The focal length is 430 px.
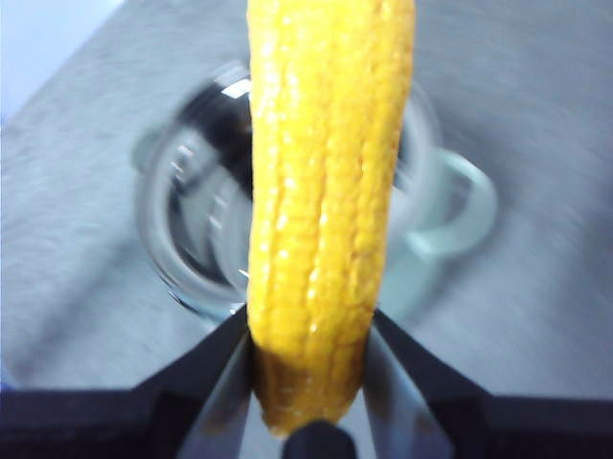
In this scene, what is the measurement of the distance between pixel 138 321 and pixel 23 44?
0.550 metres

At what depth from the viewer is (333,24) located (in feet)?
0.279

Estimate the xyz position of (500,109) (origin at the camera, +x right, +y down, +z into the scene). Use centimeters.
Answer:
(19.3, -12.4, 45.1)

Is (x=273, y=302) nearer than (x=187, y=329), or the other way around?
(x=273, y=302)

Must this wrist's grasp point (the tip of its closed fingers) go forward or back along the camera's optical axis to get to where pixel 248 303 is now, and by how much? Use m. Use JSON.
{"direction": "back", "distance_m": 0.023}

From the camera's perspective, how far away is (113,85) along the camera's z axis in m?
0.672

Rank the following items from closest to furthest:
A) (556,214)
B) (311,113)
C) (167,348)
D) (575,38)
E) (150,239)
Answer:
(311,113) < (150,239) < (556,214) < (167,348) < (575,38)

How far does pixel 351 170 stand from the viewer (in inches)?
3.55

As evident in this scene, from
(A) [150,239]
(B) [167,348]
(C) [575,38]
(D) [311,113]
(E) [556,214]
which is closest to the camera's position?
(D) [311,113]

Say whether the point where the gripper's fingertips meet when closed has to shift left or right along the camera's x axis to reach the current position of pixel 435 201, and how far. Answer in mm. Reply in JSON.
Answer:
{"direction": "right", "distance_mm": 82}

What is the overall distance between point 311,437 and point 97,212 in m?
0.551

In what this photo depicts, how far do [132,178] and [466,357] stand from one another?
0.449m

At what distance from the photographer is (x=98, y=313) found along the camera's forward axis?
0.478 meters

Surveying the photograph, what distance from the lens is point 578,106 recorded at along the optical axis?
1.399 ft

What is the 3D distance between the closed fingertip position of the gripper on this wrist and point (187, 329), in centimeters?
34.8

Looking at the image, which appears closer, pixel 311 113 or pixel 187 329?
pixel 311 113

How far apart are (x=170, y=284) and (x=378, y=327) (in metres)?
0.245

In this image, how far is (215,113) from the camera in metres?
0.398

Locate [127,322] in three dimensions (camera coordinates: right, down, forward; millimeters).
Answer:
(-198, 101, 461)

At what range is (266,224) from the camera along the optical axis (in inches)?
3.67

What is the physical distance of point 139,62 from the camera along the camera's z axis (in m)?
0.681

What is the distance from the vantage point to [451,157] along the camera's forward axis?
1.003 ft

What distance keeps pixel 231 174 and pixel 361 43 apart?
34.9 cm

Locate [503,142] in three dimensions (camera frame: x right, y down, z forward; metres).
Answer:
(0.188, -0.086, 0.432)

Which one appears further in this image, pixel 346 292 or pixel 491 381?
pixel 491 381

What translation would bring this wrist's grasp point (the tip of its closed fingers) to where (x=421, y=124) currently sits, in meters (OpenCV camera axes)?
(0.076, -0.104, 0.187)

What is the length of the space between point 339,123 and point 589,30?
513 millimetres
